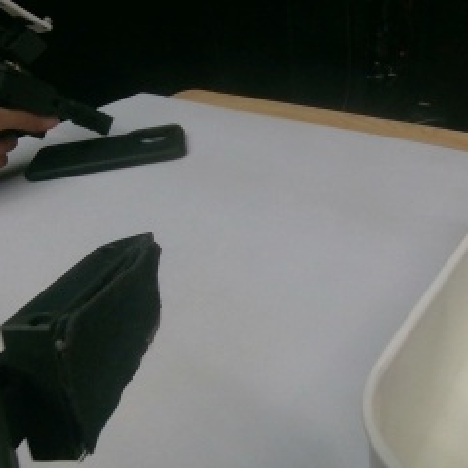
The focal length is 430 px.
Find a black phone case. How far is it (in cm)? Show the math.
Pixel: (149, 145)
Edge pixels: (30, 165), (184, 139)
Size in the image = sqrt((184 - 30)^2 + (165 - 139)^2) = 156 px
True size ≈ 16.1 cm
Distance = focal length * true size / size in the image = 430 * 16.1 / 156 = 44.4 cm
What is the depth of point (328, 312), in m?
0.254
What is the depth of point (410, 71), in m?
1.973
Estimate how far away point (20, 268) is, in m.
0.313
